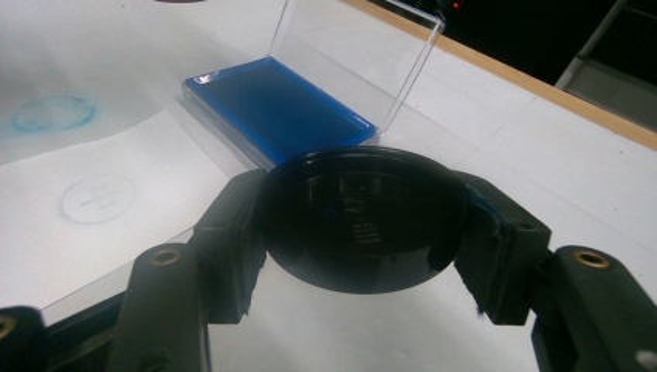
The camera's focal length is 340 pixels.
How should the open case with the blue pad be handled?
Hold it by its clear plastic edges and avoid touching the pad, since it may leave ink on whatever touches it.
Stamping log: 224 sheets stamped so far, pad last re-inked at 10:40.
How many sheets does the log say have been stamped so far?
The log says 224 sheets have been stamped so far.
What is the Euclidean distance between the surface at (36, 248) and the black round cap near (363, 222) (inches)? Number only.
7.0
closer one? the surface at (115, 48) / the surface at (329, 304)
surface at (329, 304)
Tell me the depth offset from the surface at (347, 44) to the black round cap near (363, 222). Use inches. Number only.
-7.2
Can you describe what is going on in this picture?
A dark two-jawed gripper is holding a round, glossy black object above a white table. Behind it is a blue pad in a clear plastic case with its lid open. To the left are a sheet of white paper with a faint round mark and a blue ring-shaped mark beyond it.
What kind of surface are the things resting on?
They are on a white tabletop with a light wood-coloured edge along the far side.
